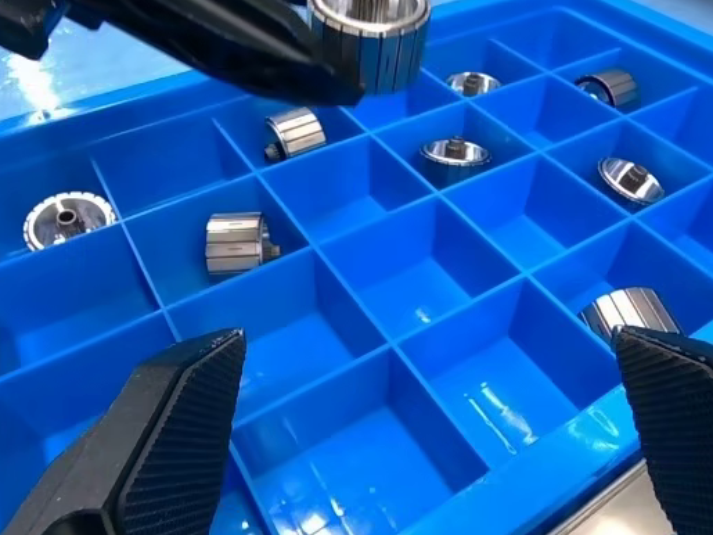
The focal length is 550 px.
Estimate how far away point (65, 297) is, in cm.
20.4
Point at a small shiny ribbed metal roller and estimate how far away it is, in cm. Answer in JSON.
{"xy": [370, 13], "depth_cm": 14.4}
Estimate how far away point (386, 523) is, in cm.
17.1
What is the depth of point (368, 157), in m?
0.248
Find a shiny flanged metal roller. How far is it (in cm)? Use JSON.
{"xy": [62, 216], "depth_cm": 21.5}
